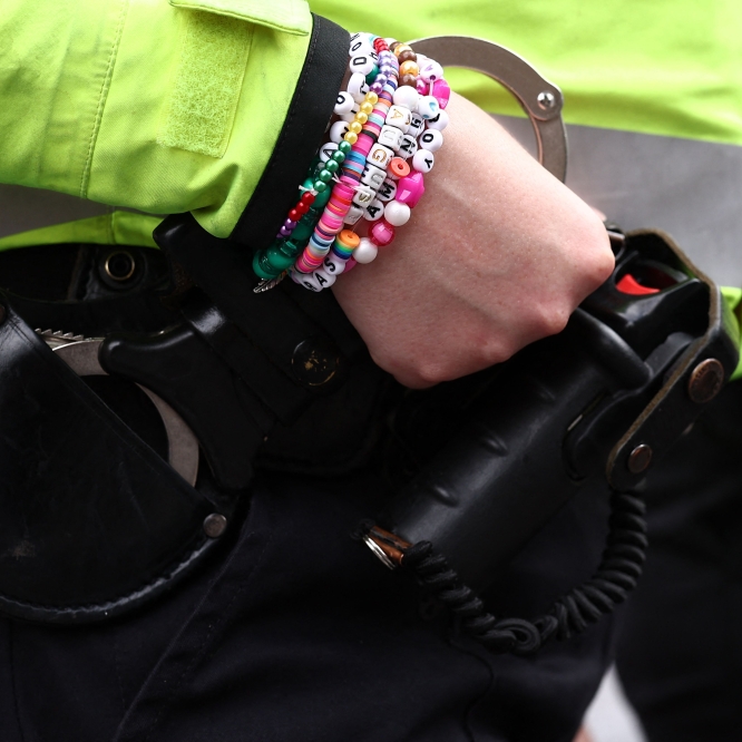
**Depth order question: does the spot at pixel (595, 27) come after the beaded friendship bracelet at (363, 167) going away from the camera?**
yes

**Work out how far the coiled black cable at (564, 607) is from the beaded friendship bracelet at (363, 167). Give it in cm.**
16.6 centimetres

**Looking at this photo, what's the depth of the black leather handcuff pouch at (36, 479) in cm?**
39.3 centimetres

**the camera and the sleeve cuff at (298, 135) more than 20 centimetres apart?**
yes

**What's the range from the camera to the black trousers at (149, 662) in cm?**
40.5 centimetres

